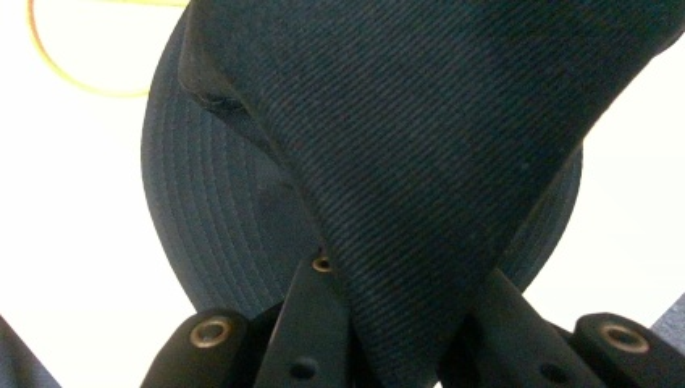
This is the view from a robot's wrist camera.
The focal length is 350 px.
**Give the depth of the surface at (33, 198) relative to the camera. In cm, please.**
27.2 centimetres.

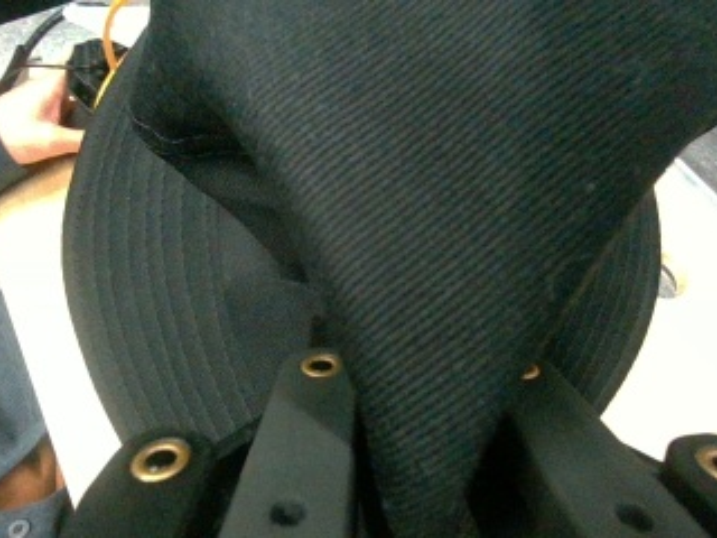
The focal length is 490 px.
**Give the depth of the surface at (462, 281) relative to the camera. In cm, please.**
5.8 centimetres.

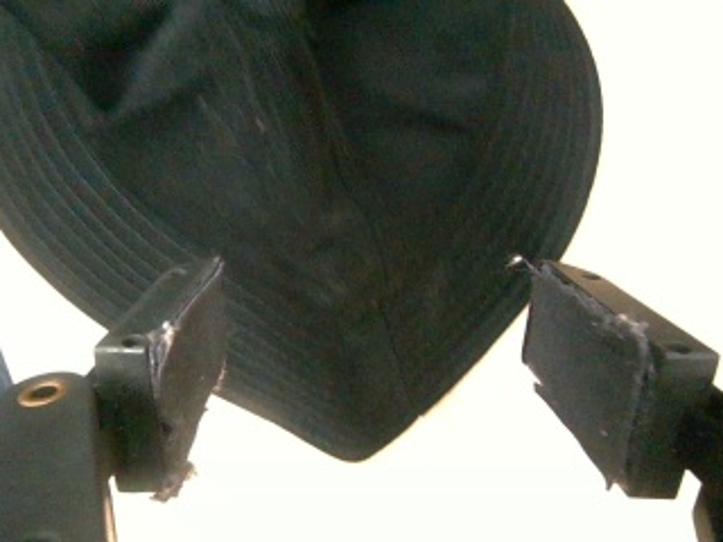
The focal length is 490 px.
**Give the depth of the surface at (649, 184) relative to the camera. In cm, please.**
36.8 centimetres.

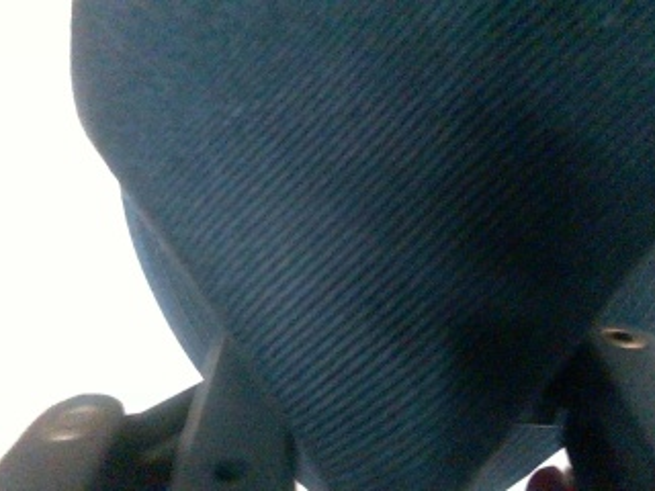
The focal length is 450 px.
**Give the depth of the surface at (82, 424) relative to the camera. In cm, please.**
6.2 centimetres.

